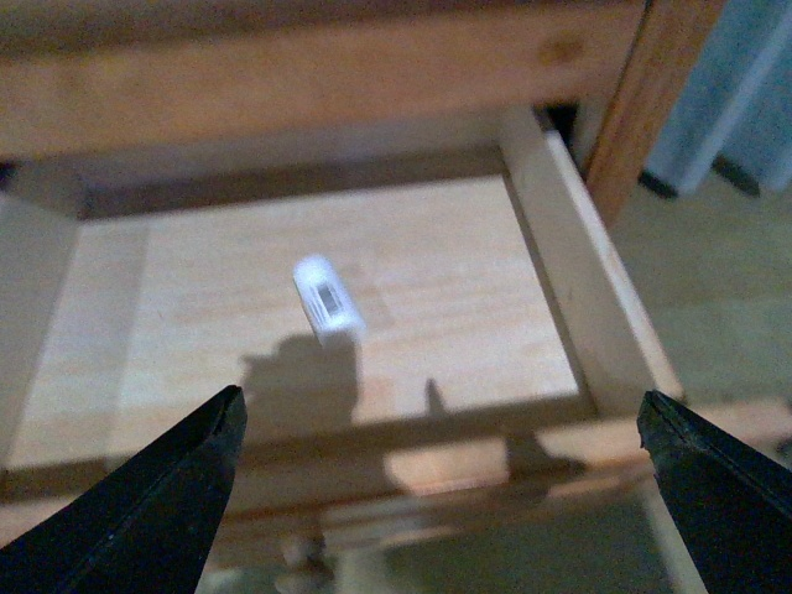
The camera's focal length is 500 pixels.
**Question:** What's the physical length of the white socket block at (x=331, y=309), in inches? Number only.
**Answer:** 2.4

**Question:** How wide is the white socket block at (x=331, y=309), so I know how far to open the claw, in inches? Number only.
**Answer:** 1.2

